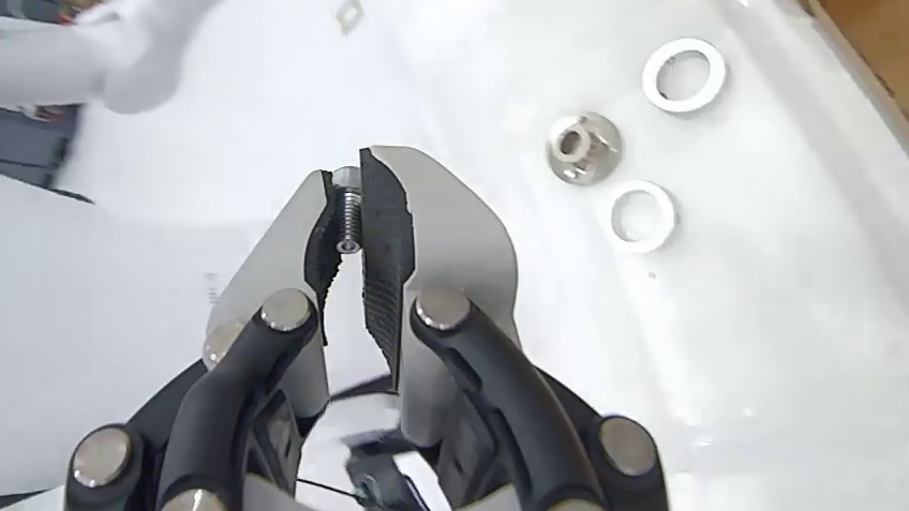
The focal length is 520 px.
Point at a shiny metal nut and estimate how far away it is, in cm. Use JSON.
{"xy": [583, 146], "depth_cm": 37.1}
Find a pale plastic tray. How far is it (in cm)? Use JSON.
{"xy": [804, 386], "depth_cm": 26.9}
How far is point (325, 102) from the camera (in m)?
2.029
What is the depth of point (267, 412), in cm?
7.8
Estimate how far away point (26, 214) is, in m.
0.366
